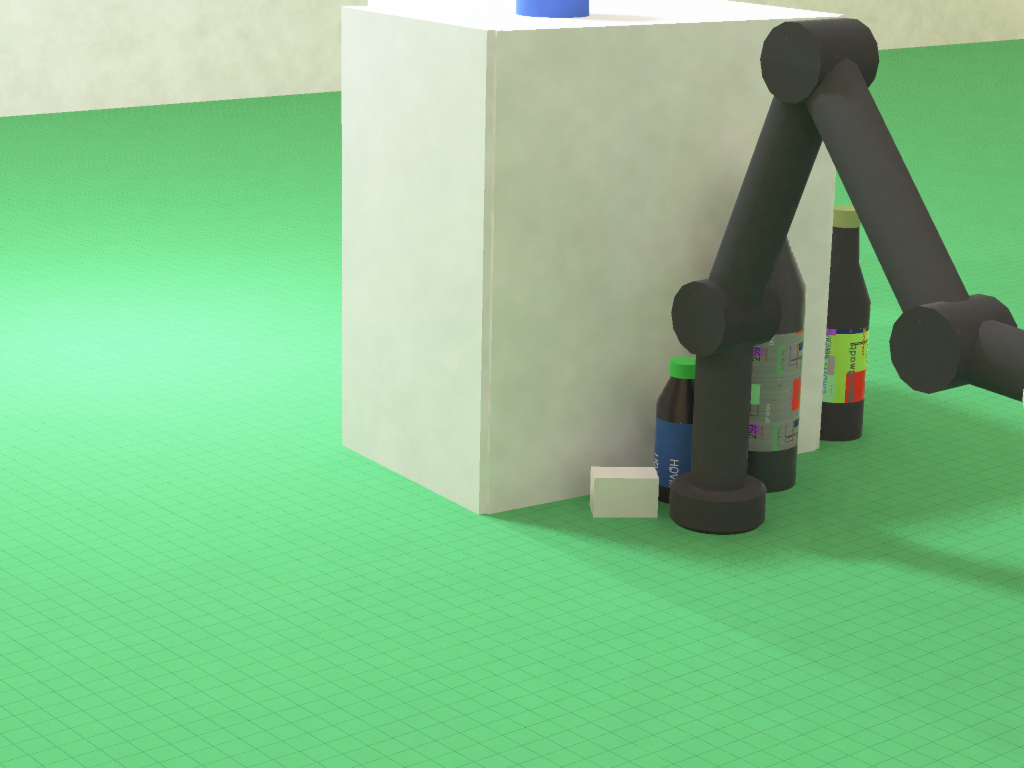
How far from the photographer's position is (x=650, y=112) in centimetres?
181.8

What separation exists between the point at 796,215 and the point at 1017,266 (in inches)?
42.50

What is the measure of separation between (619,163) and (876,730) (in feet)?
2.025

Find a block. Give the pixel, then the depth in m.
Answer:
[624, 492], 1.812 m

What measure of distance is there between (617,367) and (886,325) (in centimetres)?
78.6

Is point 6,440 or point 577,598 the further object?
point 6,440

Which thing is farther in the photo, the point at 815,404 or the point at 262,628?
the point at 815,404

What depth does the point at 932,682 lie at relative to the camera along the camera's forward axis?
147.6 centimetres

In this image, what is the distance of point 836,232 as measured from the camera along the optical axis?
2024 millimetres

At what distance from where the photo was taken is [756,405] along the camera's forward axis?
6.141 feet

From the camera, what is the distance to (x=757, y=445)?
1881mm

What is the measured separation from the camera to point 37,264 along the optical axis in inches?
110.42

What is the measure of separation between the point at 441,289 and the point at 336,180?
1736 mm

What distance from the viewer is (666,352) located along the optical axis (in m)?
1.891

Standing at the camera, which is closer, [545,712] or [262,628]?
[545,712]

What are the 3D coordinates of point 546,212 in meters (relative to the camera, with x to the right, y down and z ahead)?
(0.030, -0.148, 1.779)

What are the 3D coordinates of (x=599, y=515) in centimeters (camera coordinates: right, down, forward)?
(7.7, 11.6, 181.6)

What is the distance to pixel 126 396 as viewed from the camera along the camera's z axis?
216.9 cm
